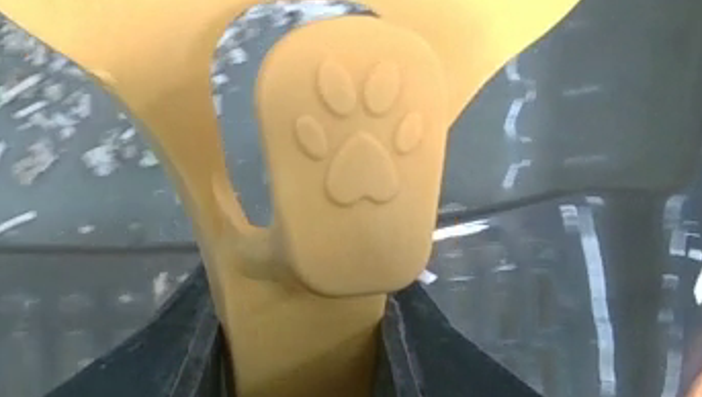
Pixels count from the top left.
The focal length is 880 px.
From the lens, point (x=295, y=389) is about 110 mm away.
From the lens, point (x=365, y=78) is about 100 mm away.
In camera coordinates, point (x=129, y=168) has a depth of 223 mm.
